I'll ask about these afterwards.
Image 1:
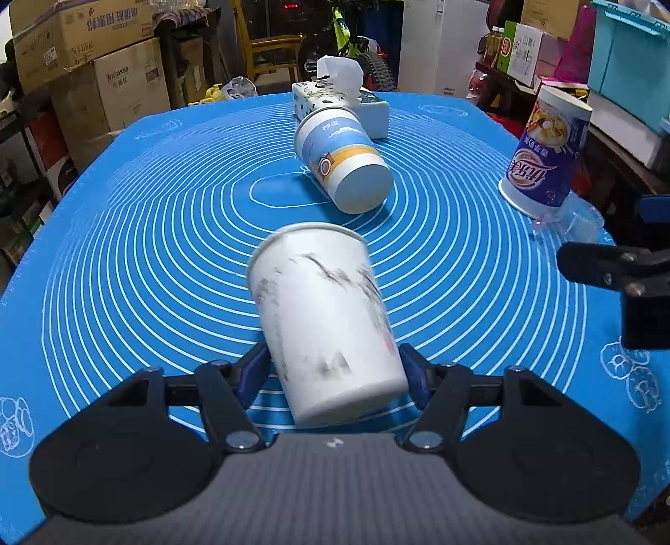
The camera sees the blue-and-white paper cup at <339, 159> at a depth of 224 mm.
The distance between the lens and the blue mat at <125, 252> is 226 mm.
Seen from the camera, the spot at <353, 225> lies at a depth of 245 mm.
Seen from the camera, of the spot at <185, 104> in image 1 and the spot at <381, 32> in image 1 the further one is the spot at <381, 32> in image 1.
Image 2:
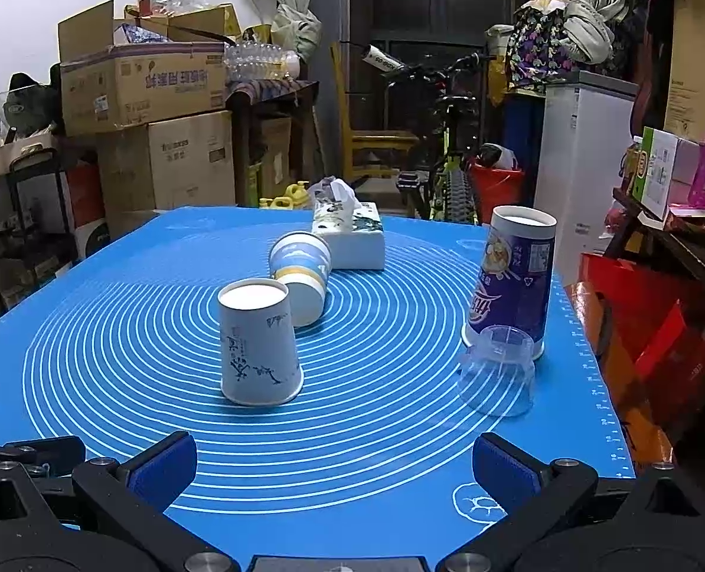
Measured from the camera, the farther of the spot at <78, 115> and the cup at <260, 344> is the spot at <78, 115>.
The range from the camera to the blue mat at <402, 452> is 271 mm.
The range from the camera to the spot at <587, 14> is 1459 mm.
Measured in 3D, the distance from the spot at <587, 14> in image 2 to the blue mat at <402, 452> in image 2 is 2040 mm.
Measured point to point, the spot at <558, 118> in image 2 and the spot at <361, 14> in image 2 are 1574 mm apart.
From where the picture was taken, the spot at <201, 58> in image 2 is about 1152 mm away.
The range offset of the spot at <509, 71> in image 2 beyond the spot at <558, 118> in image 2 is 359 mm.
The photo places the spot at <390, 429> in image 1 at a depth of 141 mm.
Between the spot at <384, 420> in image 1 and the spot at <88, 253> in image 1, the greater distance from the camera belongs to the spot at <88, 253> in image 1.
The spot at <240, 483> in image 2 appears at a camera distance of 242 mm.
